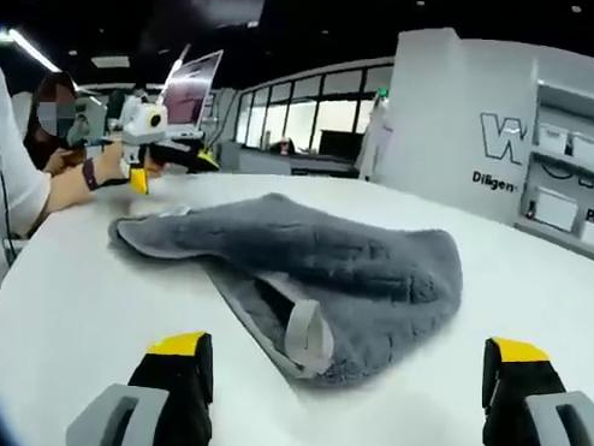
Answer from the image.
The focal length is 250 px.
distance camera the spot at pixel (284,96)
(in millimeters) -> I'd say 5070 mm.
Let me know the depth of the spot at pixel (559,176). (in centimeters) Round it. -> It's 130 cm away.
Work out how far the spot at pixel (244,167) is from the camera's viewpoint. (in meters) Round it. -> That's 3.05 m.
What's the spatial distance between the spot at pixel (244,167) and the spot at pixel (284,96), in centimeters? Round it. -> roughly 290 cm
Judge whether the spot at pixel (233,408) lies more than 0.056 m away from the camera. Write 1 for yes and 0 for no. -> 1
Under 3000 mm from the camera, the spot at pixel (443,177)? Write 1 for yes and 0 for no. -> 1
